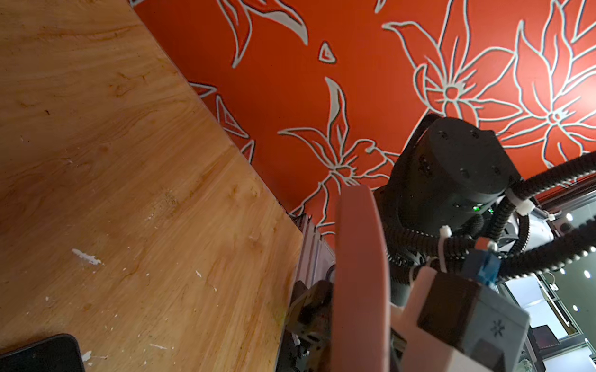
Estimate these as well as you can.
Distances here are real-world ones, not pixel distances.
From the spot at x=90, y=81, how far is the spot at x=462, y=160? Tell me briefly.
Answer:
Roughly 19.0 inches in a straight line.
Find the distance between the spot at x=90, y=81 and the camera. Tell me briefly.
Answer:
About 18.5 inches from the camera.
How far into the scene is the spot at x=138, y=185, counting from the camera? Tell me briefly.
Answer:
Close to 18.0 inches.
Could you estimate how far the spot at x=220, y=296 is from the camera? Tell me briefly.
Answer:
19.2 inches.
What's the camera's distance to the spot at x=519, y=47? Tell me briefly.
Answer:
I'd say 23.1 inches.
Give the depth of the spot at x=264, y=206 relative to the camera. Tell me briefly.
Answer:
27.5 inches.
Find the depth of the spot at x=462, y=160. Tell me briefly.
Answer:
Maybe 7.0 inches.
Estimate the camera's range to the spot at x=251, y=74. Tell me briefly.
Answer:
It's about 28.2 inches away.
